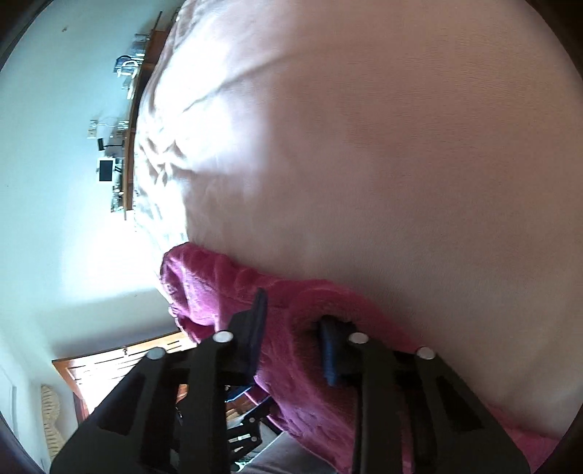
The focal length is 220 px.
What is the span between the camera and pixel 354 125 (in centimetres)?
12.1

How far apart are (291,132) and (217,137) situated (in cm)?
11.9

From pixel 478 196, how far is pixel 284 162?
0.14m

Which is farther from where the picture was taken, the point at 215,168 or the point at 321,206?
the point at 215,168

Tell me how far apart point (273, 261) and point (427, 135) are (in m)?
0.15

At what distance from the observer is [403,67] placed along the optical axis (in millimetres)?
87

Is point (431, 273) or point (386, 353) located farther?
point (431, 273)

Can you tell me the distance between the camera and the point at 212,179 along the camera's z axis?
0.25m

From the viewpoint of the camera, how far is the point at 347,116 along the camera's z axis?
0.12 m

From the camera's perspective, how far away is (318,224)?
156 millimetres

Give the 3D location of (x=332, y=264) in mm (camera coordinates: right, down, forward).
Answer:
(29, 19, 152)

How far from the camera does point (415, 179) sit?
0.341 ft

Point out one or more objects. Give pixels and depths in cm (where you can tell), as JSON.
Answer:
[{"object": "pale sheet", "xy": [364, 145], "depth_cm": 12.0}, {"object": "pants", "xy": [291, 328]}, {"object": "light wall", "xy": [54, 182]}, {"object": "wooden headboard", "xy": [133, 120]}]

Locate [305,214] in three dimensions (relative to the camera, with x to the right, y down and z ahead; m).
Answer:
(0.011, -0.016, 0.163)

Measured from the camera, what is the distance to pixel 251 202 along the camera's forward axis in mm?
204

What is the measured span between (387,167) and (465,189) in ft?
0.15

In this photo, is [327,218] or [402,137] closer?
[402,137]

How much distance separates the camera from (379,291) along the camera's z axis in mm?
128
